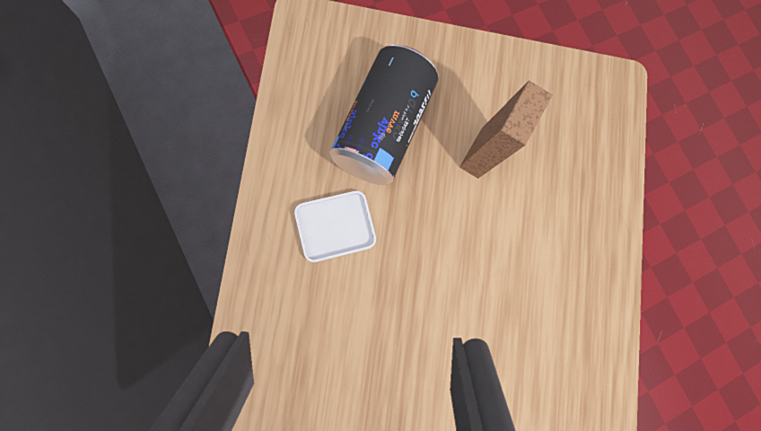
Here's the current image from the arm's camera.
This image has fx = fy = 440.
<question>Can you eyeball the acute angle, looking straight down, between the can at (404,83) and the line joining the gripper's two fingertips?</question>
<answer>67 degrees</answer>
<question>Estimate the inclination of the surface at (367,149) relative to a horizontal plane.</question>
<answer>0 degrees</answer>
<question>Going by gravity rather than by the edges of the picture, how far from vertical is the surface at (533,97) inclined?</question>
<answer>90 degrees</answer>
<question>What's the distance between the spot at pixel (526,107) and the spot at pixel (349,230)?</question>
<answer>199 millimeters</answer>
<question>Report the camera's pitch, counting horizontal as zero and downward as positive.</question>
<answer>79 degrees</answer>
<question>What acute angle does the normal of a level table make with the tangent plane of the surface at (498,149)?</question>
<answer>0 degrees</answer>
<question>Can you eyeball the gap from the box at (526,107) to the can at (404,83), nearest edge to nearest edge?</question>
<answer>59 millimeters</answer>
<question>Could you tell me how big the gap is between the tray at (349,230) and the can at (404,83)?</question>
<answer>13 millimeters</answer>
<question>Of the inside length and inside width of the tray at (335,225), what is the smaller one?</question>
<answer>55 millimeters</answer>
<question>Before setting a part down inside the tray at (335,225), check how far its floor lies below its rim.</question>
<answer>8 millimeters</answer>
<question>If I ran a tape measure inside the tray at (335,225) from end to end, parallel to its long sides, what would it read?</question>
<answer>68 millimeters</answer>
